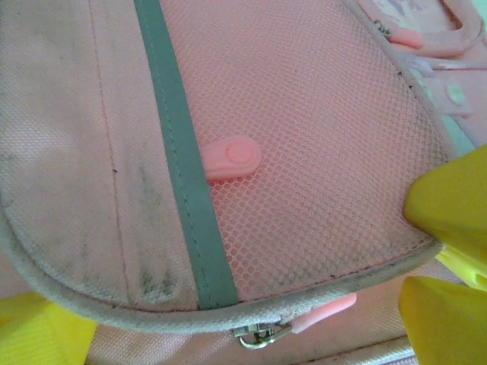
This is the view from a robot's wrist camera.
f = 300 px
- You're looking through the wrist camera. How would you move to aim straight at the bag located at <291, 108>?
- Right: 1.5cm, then up: 4.8cm
